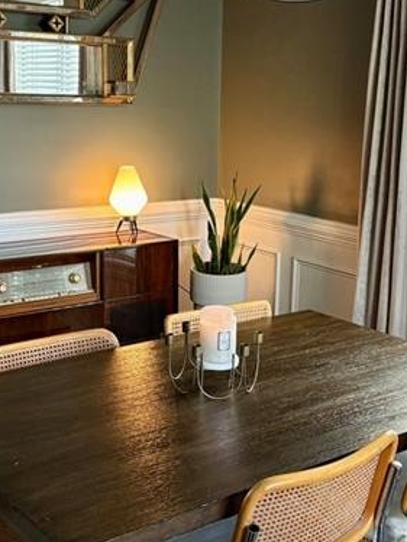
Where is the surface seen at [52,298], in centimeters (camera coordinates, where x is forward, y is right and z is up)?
(351, -64, -11)

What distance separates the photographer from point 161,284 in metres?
3.80

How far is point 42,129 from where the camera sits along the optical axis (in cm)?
378

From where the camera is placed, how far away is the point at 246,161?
14.1ft

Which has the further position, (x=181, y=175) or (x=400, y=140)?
(x=181, y=175)

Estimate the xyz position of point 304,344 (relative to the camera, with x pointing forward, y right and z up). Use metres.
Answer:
(2.52, 0.31, -0.22)

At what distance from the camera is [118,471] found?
1.67 m

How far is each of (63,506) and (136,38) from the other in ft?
9.56

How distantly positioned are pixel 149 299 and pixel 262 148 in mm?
1020

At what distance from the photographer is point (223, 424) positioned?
192 centimetres

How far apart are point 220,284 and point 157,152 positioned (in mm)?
803

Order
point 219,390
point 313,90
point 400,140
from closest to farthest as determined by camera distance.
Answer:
1. point 219,390
2. point 400,140
3. point 313,90

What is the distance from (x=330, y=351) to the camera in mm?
2450

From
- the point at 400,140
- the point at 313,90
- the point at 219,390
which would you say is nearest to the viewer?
the point at 219,390

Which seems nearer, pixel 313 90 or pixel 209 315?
pixel 209 315

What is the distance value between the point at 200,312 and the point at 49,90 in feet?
5.96

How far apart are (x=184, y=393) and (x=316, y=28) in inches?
91.1

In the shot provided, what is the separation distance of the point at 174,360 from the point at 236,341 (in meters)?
0.20

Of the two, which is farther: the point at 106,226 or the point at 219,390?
the point at 106,226

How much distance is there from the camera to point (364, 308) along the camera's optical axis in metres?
3.48

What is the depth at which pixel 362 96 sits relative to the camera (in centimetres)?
361

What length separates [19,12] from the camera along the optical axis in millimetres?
3541

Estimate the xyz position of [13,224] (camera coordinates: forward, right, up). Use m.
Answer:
(3.75, -0.87, 0.21)
